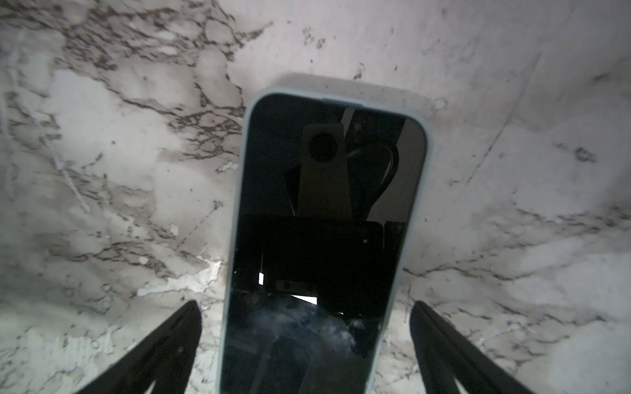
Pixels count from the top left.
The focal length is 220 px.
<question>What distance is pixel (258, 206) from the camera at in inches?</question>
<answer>About 3.8 in.</answer>
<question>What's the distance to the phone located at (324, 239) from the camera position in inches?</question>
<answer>About 3.8 in.</answer>
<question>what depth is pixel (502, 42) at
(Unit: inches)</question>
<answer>About 3.4 in.</answer>
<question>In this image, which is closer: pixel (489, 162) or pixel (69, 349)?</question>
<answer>Pixel (489, 162).</answer>
